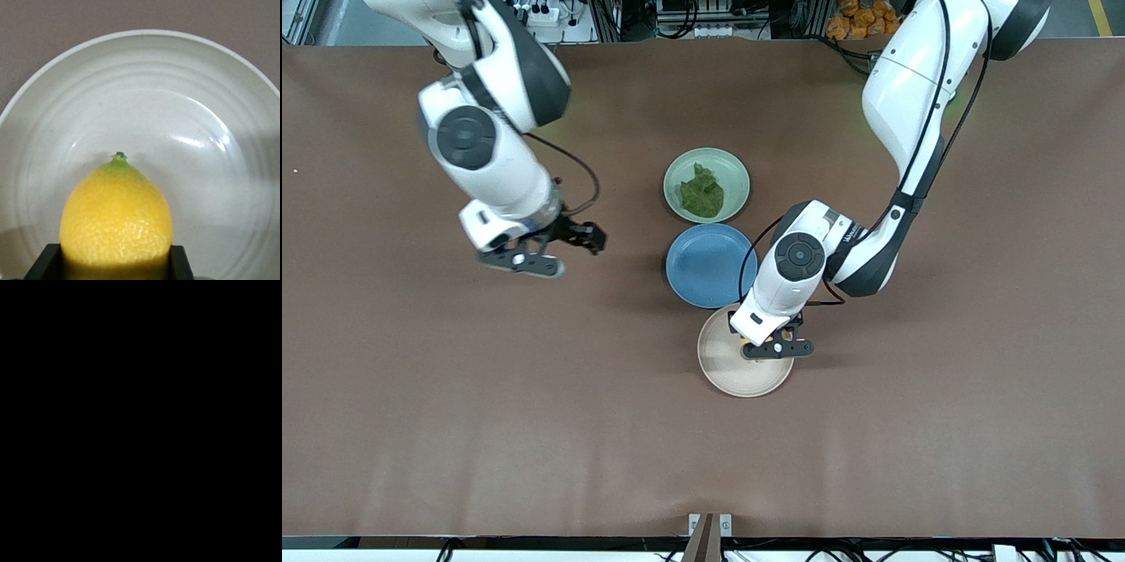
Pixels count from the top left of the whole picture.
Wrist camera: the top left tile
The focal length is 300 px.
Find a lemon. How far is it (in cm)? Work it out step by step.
Position in the image: (116, 233)
Opposite edges: (59, 241), (172, 241)
Size in the image = 172 - 59 = 113 px
Real size ≈ 5.5 cm
Depth = focal length × real size / size in the image = 300 × 5.5 / 113 = 14.6 cm
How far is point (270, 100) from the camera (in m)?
0.177
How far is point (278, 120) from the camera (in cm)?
18.1
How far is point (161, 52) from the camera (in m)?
0.176
